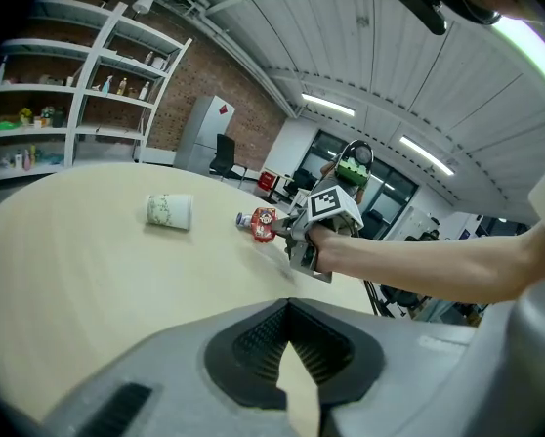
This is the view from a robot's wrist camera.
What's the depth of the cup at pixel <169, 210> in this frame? 0.8 feet
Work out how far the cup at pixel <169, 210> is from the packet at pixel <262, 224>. 0.7 feet
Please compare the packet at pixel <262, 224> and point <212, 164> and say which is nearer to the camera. the packet at pixel <262, 224>
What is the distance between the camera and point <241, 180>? 8.4 feet
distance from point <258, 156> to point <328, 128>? 7.7 feet
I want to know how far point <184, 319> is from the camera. 0.5 feet
